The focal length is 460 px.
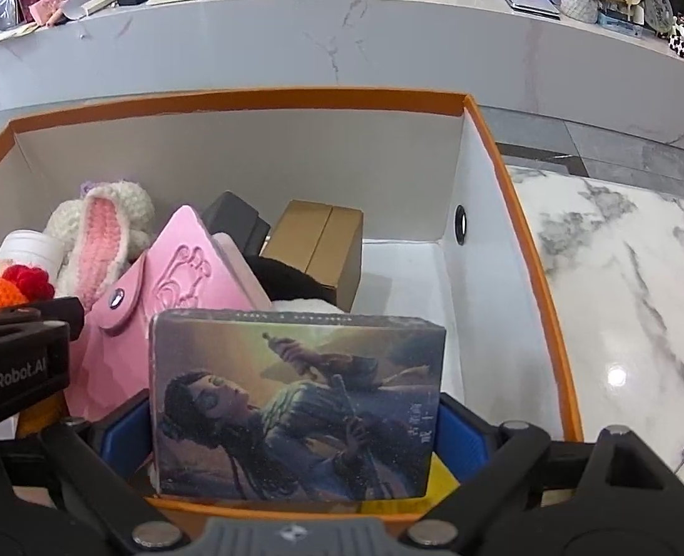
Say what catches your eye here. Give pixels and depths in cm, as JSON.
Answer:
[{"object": "illustrated card box", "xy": [298, 404], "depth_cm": 11.5}, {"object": "marble table", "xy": [648, 266], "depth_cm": 31.0}]

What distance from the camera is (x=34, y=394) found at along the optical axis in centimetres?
9.6

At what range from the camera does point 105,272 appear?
7.98 inches

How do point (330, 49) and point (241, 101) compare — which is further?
point (330, 49)

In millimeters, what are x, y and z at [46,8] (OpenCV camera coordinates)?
(-964, -925, 1154)

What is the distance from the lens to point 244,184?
27.9 centimetres

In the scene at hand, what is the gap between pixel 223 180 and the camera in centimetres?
27.5

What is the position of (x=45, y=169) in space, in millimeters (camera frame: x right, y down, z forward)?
(-197, -75, 264)

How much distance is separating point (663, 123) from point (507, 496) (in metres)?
1.544

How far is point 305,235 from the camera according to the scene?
240mm

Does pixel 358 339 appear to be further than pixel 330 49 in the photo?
No

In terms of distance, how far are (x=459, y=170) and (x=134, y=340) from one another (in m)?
0.193

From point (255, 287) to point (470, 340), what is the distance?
0.125 meters

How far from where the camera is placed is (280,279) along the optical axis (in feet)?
0.626

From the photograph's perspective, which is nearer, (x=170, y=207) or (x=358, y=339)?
(x=358, y=339)

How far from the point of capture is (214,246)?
161 mm

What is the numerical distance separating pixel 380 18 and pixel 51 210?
1.075 meters

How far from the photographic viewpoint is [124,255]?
214 mm
